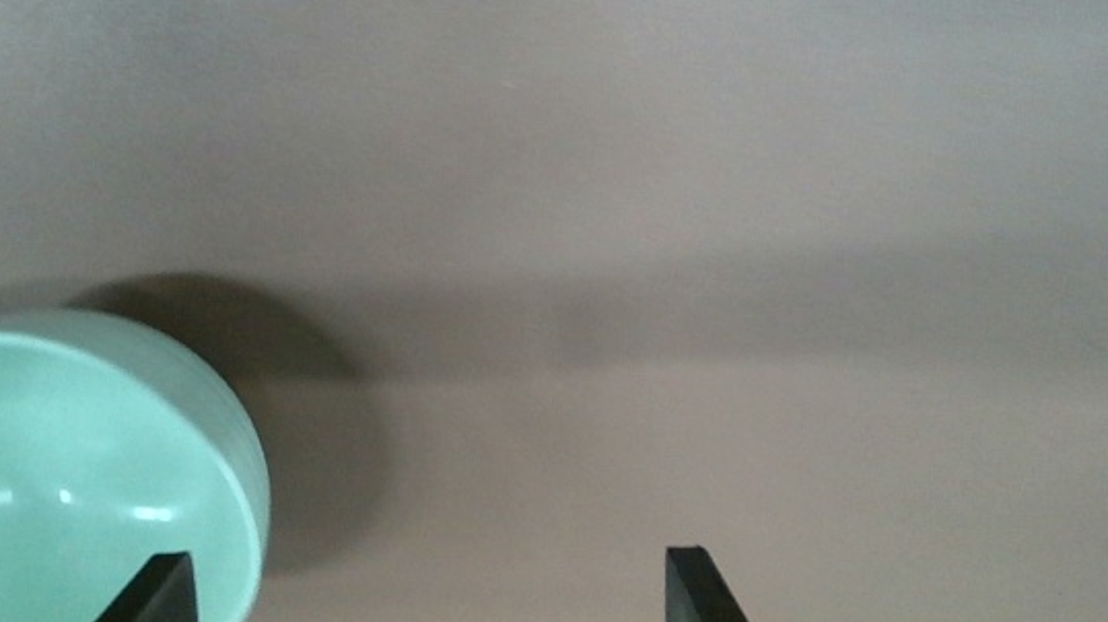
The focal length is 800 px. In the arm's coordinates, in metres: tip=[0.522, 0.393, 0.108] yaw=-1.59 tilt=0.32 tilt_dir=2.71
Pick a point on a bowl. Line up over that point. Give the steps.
Bowl: at (31, 452)
Spot straight below the gripper: (495, 314)
Error right in the image ≈ -0.167 m
Error up in the image ≈ -0.054 m
Image right, in the arm's axes = (cos(yaw), sin(yaw)) = (cos(-1.59), sin(-1.59)) = (-0.019, -1.000)
Image up, in the arm's axes = (-sin(yaw), cos(yaw)) = (1.000, -0.019)
Move = error right × image right + error up × image up = -0.167 × (-0.019, -1.000) + (-0.054) × (1.000, -0.019) = (-0.051, 0.168) m
Target = tip + move = (0.522, 0.393) + (-0.051, 0.168) = (0.471, 0.561) m
Distance to move = √((-0.051)² + 0.168²) = 0.176 m
Lined up before moving (within 0.02 m)? 0.176 ≥ 0.02, so no
